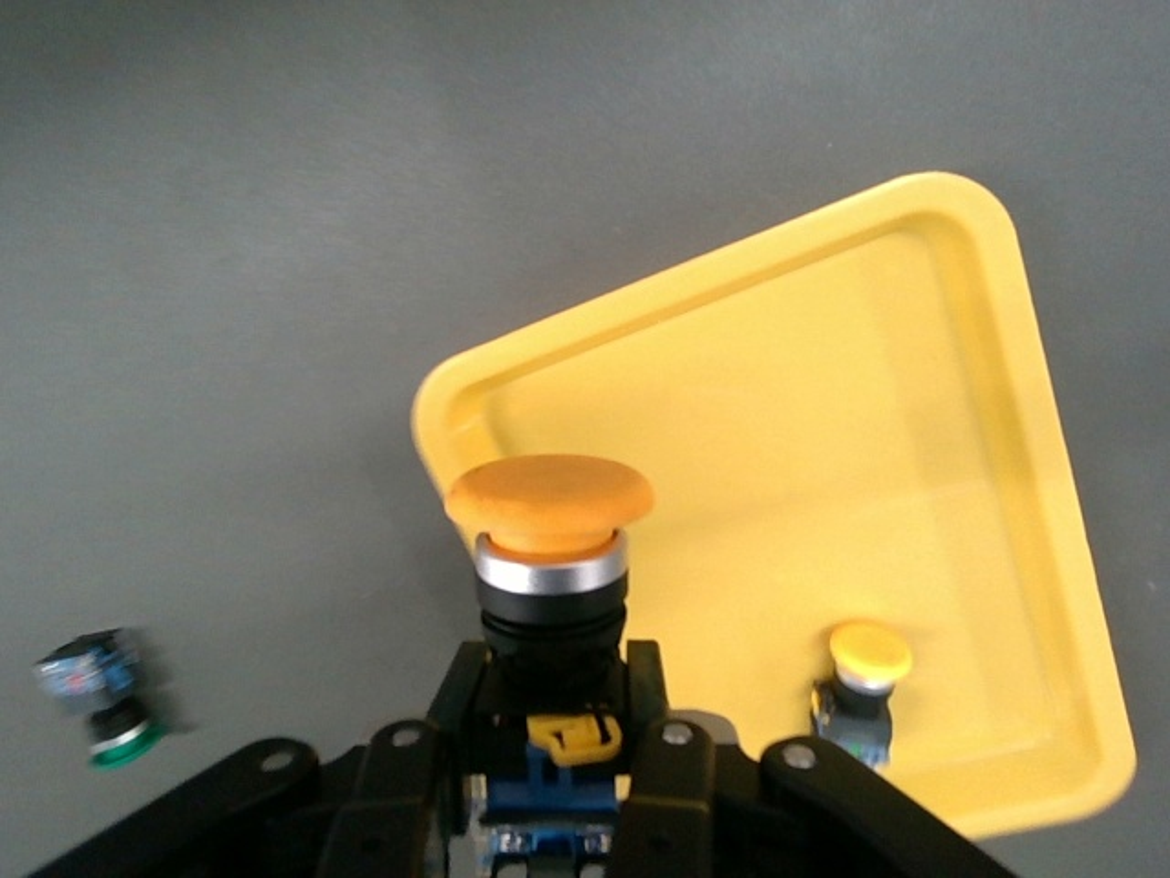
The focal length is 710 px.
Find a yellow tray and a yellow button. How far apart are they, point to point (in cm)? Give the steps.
Yellow tray: pixel (827, 392), depth: about 32.9 cm
Yellow button: pixel (871, 653), depth: about 34.8 cm
Gap across the image: about 13.1 cm
Depth gap = 34.8 - 32.9 = 1.9 cm
Distance = sqrt(gap across the image^2 + depth gap^2) = sqrt(13.1^2 + 1.9^2) = 13.2 cm
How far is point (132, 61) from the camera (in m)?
0.32
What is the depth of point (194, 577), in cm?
41.8
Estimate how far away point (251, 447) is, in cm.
38.2
